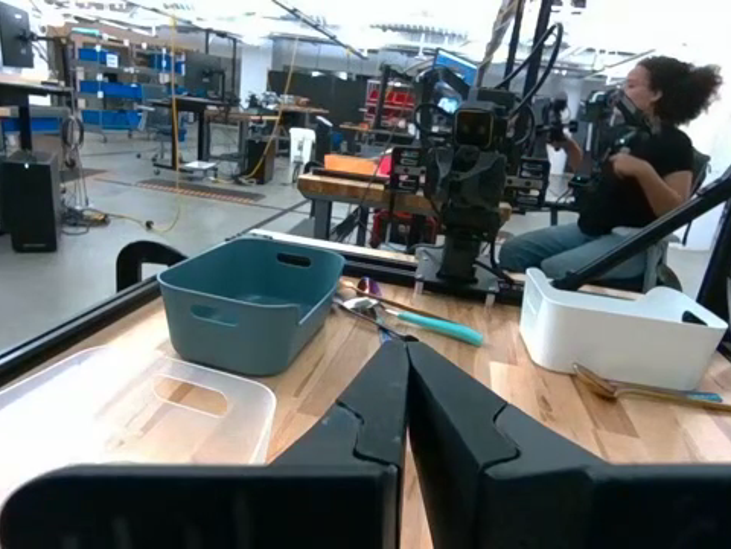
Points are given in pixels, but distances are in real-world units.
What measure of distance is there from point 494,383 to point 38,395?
42.0 cm

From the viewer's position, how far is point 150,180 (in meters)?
5.167

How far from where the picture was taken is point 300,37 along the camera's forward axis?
4.775 metres

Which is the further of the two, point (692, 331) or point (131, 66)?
point (131, 66)

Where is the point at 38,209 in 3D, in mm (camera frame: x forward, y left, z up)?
(3157, 2112, 419)

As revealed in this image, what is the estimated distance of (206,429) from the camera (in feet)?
1.275

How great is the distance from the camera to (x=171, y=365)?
18.64 inches

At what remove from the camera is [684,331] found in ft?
1.687

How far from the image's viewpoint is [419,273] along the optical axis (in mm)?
769

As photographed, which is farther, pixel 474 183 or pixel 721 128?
pixel 721 128

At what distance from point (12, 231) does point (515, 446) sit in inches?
152.26

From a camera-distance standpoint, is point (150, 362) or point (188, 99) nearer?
point (150, 362)

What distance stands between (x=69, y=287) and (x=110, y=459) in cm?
278.4

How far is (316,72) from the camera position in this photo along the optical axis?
15.917 ft

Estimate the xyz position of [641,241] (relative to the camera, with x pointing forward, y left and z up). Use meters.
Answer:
(0.693, -0.390, 0.046)

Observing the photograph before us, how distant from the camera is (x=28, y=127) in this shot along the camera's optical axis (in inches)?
142.62

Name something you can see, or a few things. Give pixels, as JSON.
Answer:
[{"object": "person", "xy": [635, 153]}]

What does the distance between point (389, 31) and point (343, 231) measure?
9.431 feet
